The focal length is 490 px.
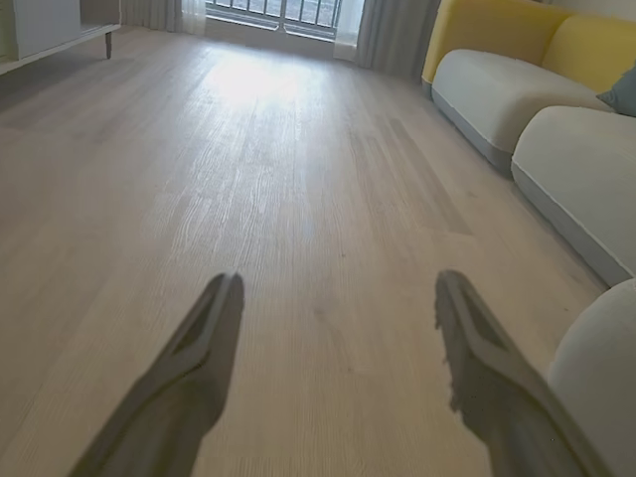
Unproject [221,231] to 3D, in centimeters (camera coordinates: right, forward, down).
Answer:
(-22.9, 117.9, -1.8)

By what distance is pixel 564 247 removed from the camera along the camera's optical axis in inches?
55.30

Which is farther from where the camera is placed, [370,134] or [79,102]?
[370,134]

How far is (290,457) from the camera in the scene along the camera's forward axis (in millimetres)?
683

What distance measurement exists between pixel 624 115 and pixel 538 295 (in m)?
0.984

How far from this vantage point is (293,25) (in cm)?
346.5

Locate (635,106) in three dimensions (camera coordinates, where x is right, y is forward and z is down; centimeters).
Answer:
(113.6, 165.2, -47.3)

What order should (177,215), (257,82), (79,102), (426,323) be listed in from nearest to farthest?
(426,323)
(177,215)
(79,102)
(257,82)

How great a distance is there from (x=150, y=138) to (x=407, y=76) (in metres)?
2.310

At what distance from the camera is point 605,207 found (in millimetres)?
1218

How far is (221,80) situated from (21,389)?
76.45 inches

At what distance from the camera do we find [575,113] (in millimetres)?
1503

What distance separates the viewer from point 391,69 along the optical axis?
3512 millimetres

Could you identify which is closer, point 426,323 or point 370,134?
point 426,323

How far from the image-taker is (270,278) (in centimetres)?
104.8

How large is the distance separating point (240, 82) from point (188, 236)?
150.5cm

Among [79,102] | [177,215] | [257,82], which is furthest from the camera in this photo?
[257,82]

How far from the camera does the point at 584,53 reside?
224.7 cm

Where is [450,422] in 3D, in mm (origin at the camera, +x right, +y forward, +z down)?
(213, 778, 298)

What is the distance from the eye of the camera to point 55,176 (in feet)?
4.213

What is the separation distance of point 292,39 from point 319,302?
9.379 feet

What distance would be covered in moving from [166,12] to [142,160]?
219.1 centimetres

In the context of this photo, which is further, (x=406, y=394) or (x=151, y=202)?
(x=151, y=202)
